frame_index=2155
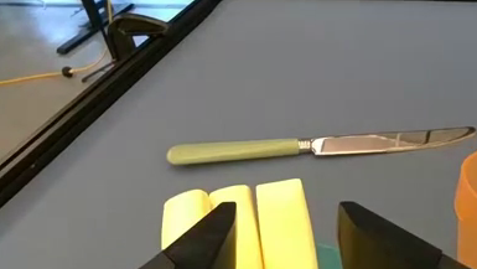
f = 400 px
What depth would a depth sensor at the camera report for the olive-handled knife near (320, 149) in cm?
27.9 centimetres
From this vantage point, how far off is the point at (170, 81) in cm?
39.7 centimetres
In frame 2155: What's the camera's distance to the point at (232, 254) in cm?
9.1 centimetres
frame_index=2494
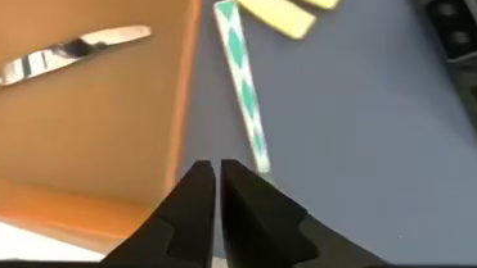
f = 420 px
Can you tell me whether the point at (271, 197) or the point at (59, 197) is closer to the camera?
the point at (271, 197)
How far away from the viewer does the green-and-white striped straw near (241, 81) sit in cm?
28.6 centimetres
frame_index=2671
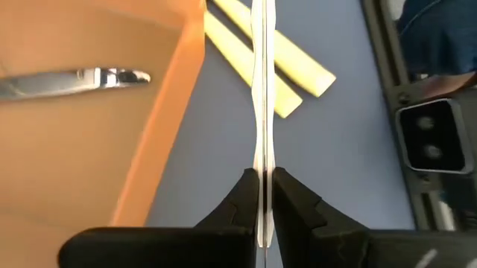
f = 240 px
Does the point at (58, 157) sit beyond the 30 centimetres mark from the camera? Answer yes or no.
no
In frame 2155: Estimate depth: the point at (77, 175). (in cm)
30.8 centimetres
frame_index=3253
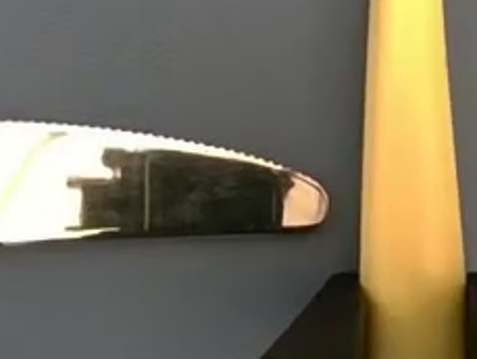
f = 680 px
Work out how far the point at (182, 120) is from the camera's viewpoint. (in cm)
9.9 centimetres
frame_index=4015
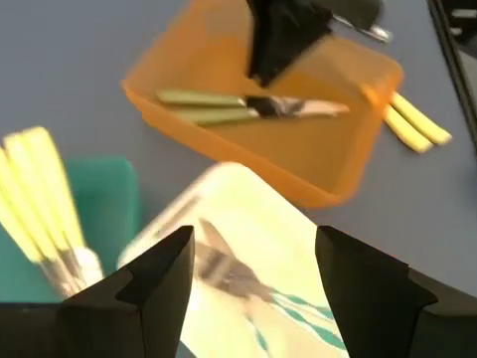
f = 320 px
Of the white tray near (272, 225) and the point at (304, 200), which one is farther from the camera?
the point at (304, 200)
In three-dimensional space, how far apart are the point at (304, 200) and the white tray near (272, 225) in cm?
6.6 centimetres
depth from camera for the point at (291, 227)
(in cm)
28.6 centimetres
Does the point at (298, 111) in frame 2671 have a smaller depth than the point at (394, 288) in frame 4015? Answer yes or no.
no
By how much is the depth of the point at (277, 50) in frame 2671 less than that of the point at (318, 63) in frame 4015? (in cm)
25.0 centimetres
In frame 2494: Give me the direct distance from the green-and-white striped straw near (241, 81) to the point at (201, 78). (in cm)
2.8 centimetres
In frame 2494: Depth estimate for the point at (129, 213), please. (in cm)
27.1 centimetres
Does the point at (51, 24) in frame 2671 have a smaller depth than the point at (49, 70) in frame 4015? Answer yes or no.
yes
